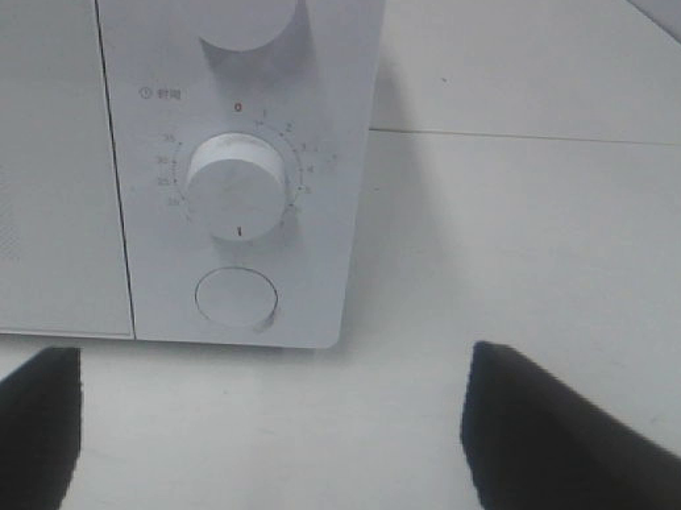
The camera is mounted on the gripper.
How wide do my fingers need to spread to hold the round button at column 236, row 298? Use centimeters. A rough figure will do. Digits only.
3
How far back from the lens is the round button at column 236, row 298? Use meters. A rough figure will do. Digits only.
0.28
